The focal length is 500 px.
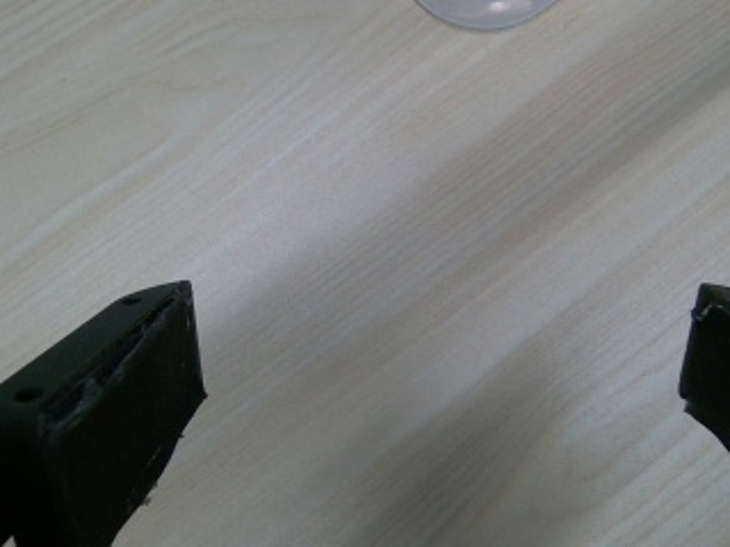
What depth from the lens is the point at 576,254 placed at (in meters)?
0.146

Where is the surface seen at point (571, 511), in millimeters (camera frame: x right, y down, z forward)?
(55, 63, 128)

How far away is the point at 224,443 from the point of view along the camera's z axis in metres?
0.143

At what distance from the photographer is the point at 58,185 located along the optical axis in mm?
169

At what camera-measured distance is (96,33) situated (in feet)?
0.604

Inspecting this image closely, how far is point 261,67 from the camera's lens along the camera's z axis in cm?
17.4

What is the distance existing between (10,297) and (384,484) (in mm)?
130

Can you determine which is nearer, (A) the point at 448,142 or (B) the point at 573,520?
(B) the point at 573,520

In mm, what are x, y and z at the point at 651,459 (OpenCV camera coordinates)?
(78, 50, 129)

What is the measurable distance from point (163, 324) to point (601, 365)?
0.380 feet

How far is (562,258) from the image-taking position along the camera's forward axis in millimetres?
146

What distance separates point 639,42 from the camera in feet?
0.535

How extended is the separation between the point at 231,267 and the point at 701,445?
14.4 cm

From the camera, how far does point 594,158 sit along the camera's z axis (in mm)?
153

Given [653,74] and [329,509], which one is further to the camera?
[653,74]

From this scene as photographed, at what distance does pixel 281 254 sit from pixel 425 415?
0.214 feet

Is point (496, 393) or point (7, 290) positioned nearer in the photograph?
point (496, 393)
